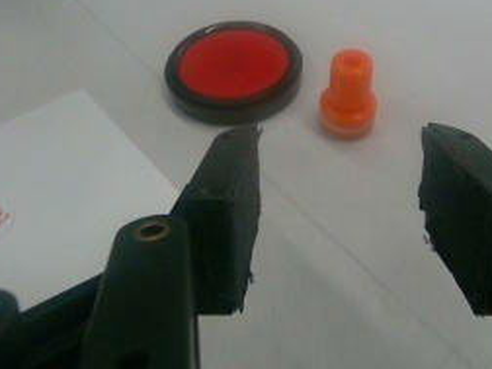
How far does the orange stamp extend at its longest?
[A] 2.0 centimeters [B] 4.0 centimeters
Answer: B
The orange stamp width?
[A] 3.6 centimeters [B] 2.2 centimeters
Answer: B
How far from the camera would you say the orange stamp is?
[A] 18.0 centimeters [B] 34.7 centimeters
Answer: A
